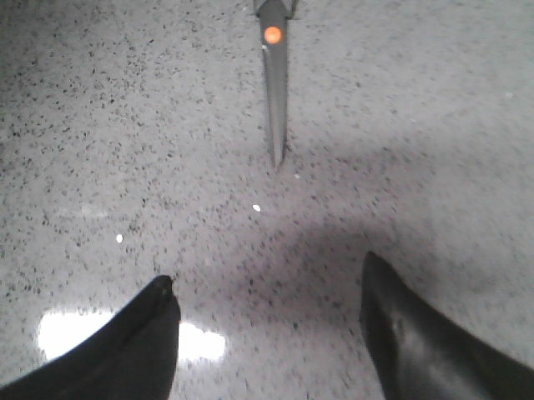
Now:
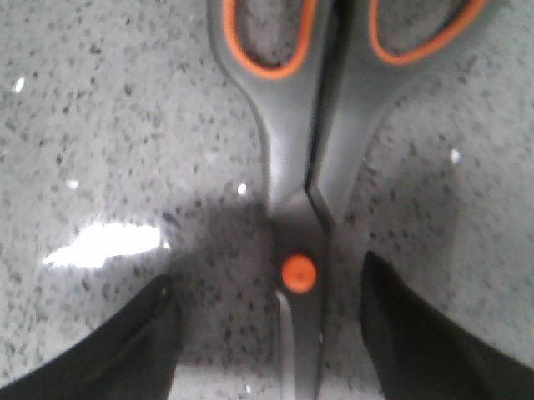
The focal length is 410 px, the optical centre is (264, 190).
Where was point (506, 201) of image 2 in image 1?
[371, 13]
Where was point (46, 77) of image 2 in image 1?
out of view
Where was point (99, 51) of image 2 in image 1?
out of view
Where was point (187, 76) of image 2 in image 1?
out of view
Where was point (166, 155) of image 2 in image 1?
out of view
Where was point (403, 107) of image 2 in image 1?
out of view
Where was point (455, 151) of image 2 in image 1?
out of view
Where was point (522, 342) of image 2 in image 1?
[391, 80]
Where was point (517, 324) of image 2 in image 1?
[387, 71]
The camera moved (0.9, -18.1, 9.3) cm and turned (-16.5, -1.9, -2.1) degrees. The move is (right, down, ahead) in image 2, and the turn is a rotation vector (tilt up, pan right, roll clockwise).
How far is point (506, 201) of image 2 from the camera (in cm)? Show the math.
Same point in image 1: (371, 13)
Lens distortion: small
Corrected for the turn = (371, 13) rotated by (16.5, 1.9, 2.1) degrees = (419, -150)
Parallax in y = -150 − 201 = -351 px
Pixels from centre = -150 − 190 = -340 px
Depth = (focal length × move down − pixels from centre × move ahead) / parallax = (410 × (-18.1) − (-340) × 9.3) / (-351) = (-7421 − (-3162)) / (-351) = -4259 / (-351) = 12.1 cm
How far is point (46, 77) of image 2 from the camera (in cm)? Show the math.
Same point in image 1: out of view, so can't triangulate
Depth by eye ≈ 11.7 cm
